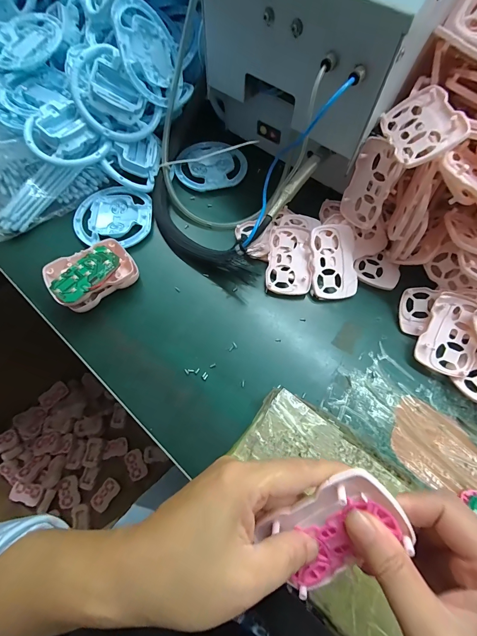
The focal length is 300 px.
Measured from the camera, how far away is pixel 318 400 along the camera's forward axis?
1.026 feet

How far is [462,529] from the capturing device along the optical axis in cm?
15.0

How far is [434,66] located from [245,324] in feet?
1.037

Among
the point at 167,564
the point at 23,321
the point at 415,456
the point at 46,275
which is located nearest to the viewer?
the point at 167,564

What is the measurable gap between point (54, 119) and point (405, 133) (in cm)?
40.9

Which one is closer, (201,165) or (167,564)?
(167,564)

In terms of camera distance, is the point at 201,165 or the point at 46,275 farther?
the point at 201,165

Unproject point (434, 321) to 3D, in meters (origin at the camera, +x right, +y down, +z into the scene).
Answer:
(0.217, 0.003, 0.328)

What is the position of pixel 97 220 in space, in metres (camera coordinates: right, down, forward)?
(-0.187, -0.129, 0.394)

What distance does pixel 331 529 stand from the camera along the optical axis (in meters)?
0.177

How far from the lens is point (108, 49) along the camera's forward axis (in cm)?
36.4

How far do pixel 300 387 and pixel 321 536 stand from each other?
15.1 centimetres

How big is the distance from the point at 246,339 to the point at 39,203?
332 millimetres

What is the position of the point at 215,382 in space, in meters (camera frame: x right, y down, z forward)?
(-0.024, 0.069, 0.316)

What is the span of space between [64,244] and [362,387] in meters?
0.435

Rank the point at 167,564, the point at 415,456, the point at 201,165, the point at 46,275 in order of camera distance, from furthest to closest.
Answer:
the point at 201,165 > the point at 46,275 > the point at 415,456 > the point at 167,564

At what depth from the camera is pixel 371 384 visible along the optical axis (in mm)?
323

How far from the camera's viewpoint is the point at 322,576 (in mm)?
182

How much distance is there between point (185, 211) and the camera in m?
0.412

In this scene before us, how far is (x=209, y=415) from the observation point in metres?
0.298

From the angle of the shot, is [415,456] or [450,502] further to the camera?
[415,456]

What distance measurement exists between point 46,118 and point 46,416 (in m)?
0.851

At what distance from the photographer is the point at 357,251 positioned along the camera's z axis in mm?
369
